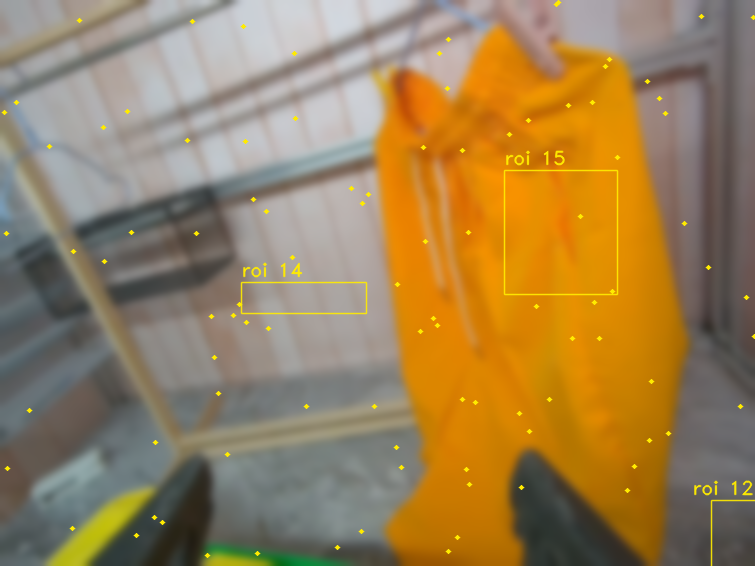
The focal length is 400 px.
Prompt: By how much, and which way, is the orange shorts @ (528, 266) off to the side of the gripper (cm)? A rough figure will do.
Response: right by 14 cm

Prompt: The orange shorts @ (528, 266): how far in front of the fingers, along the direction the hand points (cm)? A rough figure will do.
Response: 23 cm

